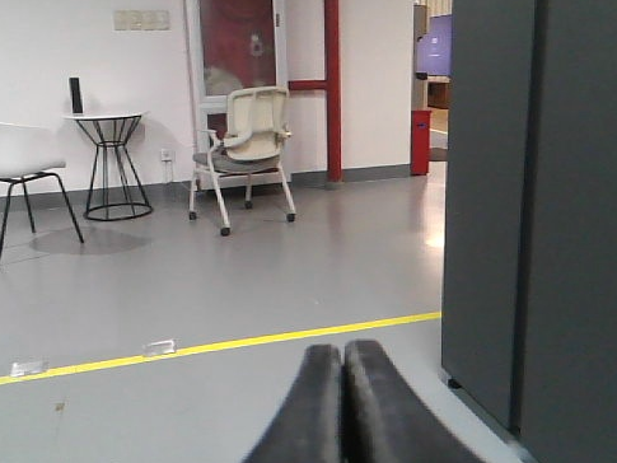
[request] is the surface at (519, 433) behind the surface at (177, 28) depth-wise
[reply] no
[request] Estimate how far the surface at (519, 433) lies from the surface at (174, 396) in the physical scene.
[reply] 1.04 meters
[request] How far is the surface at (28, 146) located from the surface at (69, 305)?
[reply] 1.12 meters
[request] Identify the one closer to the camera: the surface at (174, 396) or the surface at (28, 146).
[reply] the surface at (174, 396)
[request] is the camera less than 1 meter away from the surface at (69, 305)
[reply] no
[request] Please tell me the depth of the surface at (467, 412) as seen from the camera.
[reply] 1.89 meters
